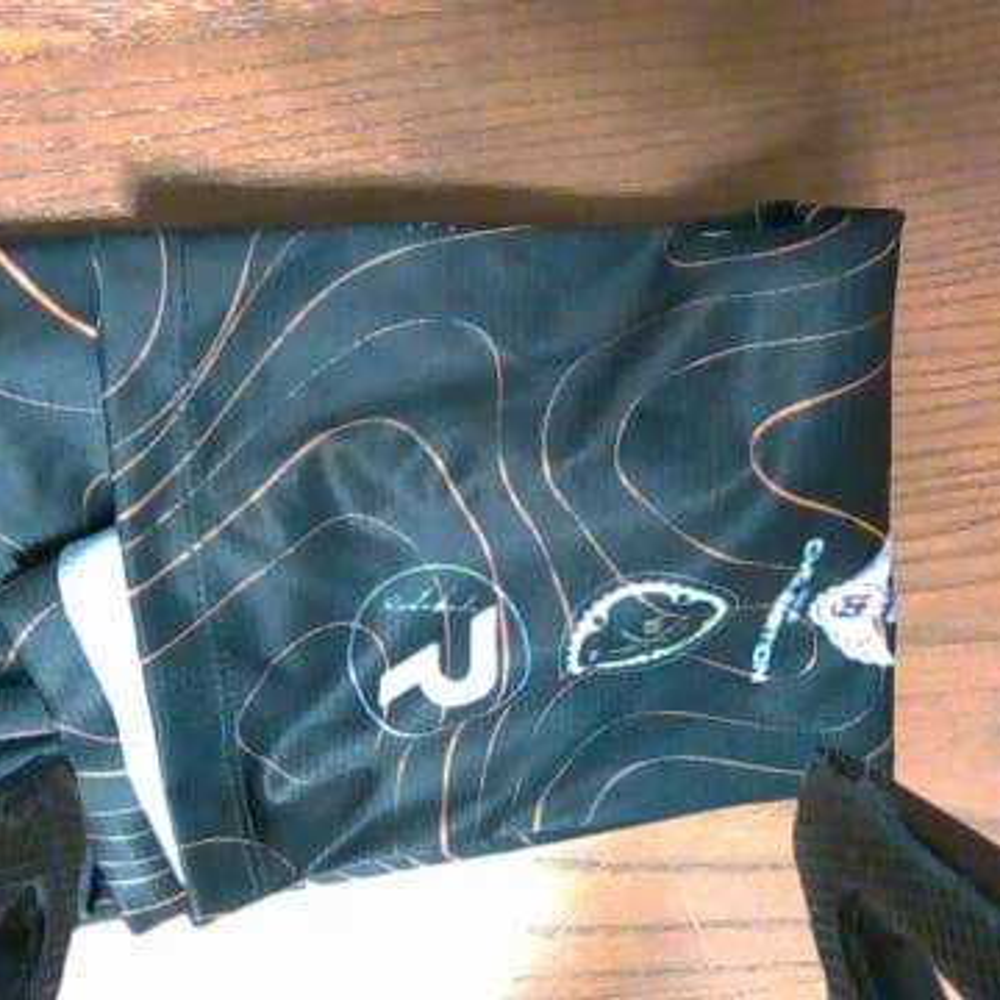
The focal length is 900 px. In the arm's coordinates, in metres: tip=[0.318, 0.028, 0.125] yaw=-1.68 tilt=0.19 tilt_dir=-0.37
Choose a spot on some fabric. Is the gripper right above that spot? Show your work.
Fabric: pixel (476, 459)
Where the gripper would land: (410, 515)
Error right in the image: about 0.016 m
Error up in the image: about 0.013 m
Image right, in the arm's axes = (cos(yaw), sin(yaw)) = (cos(-1.68), sin(-1.68)) = (-0.109, -0.994)
Image up, in the arm's axes = (-sin(yaw), cos(yaw)) = (0.994, -0.109)
Move = error right * image right + error up * image up = 0.016 * (-0.109, -0.994) + 0.013 * (0.994, -0.109) = (0.011, -0.017) m
Target = tip + move = (0.318, 0.028) + (0.011, -0.017) = (0.329, 0.011) m
Distance to move = sqrt(0.011^2 + (-0.017)^2) = 0.02025 m
Lined up (within 0.02 m)? 0.02025 >= 0.02, so no
